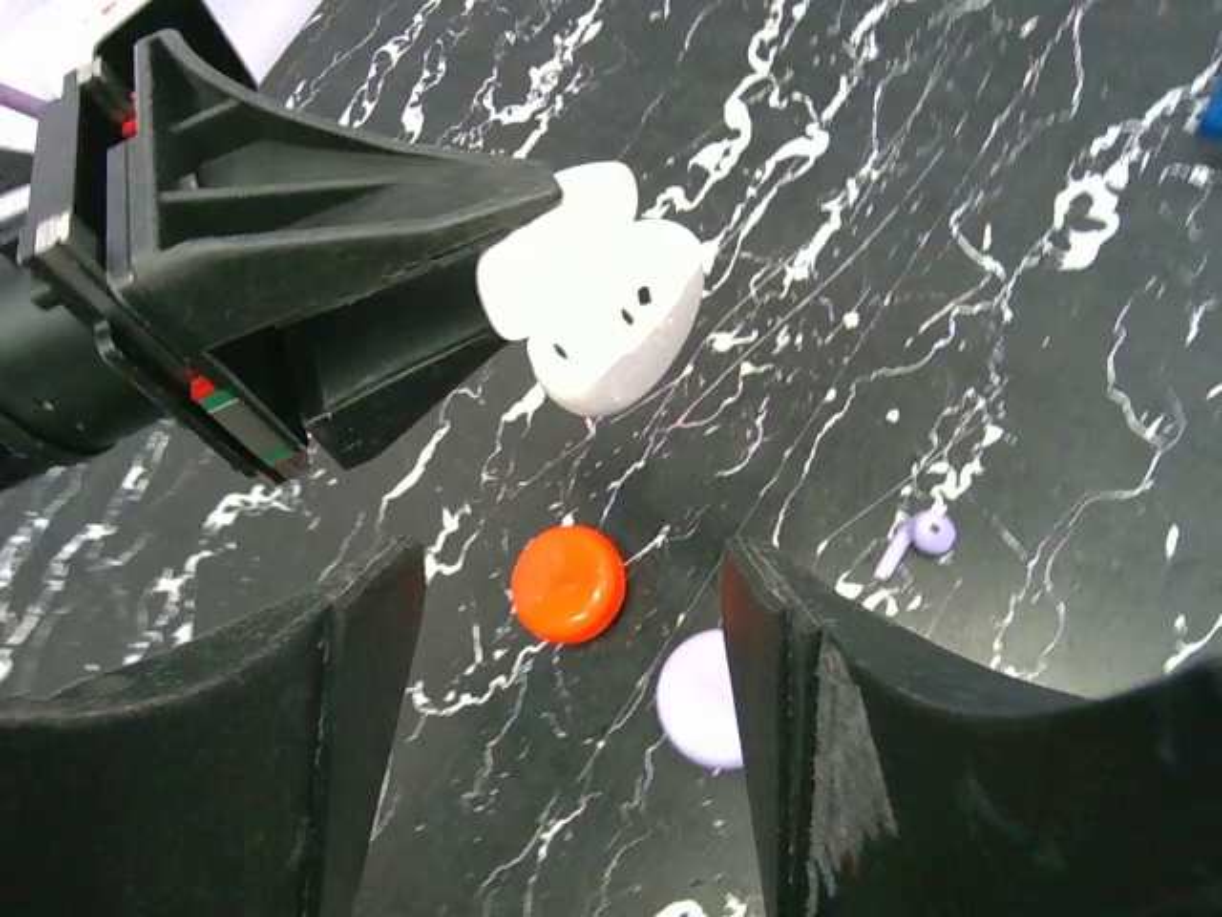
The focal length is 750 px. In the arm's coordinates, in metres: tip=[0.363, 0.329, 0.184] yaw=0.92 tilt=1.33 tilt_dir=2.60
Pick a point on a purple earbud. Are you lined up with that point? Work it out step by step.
Purple earbud: at (930, 533)
Where the gripper would land, going straight down: (746, 674)
Offset right in the image ≈ 0.073 m
Offset up in the image ≈ 0.042 m
Image right, in the arm's axes = (cos(yaw), sin(yaw)) = (cos(0.92), sin(0.92)) = (0.606, 0.796)
Image up, in the arm's axes = (-sin(yaw), cos(yaw)) = (-0.796, 0.606)
Move = offset right × image right + offset up × image up = 0.073 × (0.606, 0.796) + 0.042 × (-0.796, 0.606) = (0.011, 0.084) m
Goal = tip + move = (0.363, 0.329) + (0.011, 0.084) = (0.374, 0.413) m
Length of the move = √(0.011² + 0.084²) = 0.085 m
Lined up (within 0.02 m)? 0.085 ≥ 0.02, so no
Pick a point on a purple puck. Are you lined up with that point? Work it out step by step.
Purple puck: at (697, 717)
Where the gripper would land, going straight down: (746, 674)
Offset right in the image ≈ -0.014 m
Offset up in the image ≈ -0.017 m
Image right, in the arm's axes = (cos(yaw), sin(yaw)) = (cos(0.92), sin(0.92)) = (0.606, 0.796)
Image up, in the arm's axes = (-sin(yaw), cos(yaw)) = (-0.796, 0.606)
Move = offset right × image right + offset up × image up = -0.014 × (0.606, 0.796) + (-0.017) × (-0.796, 0.606) = (0.005, -0.021) m
Goal = tip + move = (0.363, 0.329) + (0.005, -0.021) = (0.368, 0.308) m
Length of the move = √(0.005² + (-0.021)²) = 0.022 m
Lined up (within 0.02 m)? 0.022 ≥ 0.02, so no
